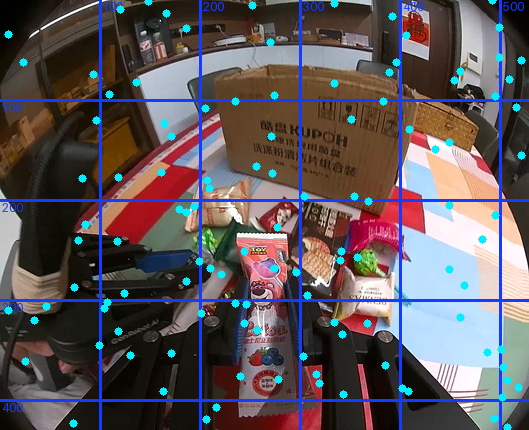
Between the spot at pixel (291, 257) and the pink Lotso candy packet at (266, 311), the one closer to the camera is the pink Lotso candy packet at (266, 311).
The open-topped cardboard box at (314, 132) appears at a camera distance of 20 centimeters.
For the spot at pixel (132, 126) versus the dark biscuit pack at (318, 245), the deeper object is the spot at pixel (132, 126).
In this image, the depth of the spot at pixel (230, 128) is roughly 25 centimeters.
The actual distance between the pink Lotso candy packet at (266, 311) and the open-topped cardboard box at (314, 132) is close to 18 centimeters.
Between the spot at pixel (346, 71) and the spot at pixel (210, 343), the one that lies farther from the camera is the spot at pixel (346, 71).
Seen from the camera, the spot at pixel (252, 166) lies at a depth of 28 centimeters.
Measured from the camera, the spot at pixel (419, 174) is 28 centimeters away.
